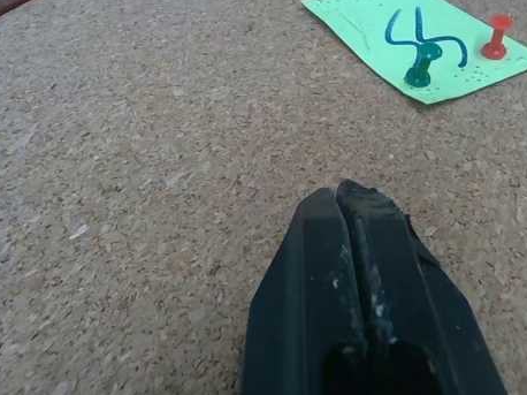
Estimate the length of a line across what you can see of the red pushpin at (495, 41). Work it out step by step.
True span ~ 1.4 cm
Endpoints: (491, 59), (501, 15)
Span in the image = sqrt((501 - 491)**2 + (59 - 15)**2) = 45 px
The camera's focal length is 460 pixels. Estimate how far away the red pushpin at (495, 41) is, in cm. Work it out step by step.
Distance from the camera = focal length * true span / span in the image = 460 * 1.4 / 45 = 14.3 cm
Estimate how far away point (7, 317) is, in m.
0.093
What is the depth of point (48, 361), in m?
0.087
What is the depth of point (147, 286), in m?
0.096
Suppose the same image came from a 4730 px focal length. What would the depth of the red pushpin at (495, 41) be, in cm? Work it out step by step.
Distance from the camera = focal length * true span / span in the image = 4730 * 1.4 / 45 = 147.2 cm
